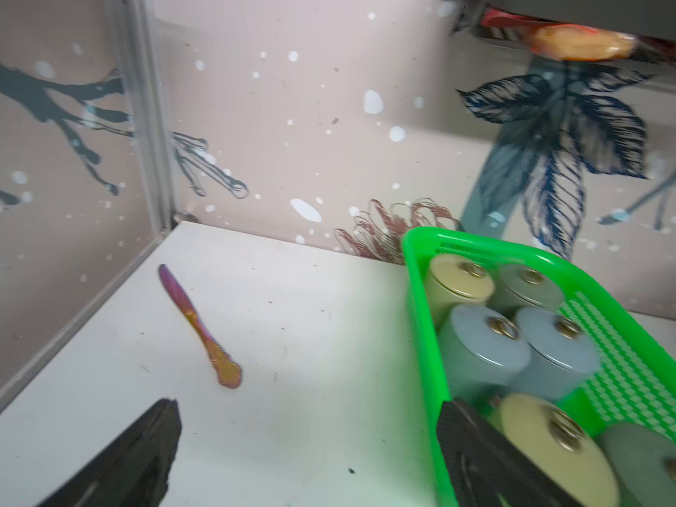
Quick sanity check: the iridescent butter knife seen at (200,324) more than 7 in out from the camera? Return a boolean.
True
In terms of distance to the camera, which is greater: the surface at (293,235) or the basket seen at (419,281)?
The surface at (293,235), by depth.
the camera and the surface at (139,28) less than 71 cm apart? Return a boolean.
True
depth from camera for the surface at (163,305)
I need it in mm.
360 mm or so.
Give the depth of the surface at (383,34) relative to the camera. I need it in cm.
It's about 40.0 cm away.
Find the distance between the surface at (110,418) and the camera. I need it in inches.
Approximately 9.9 in.
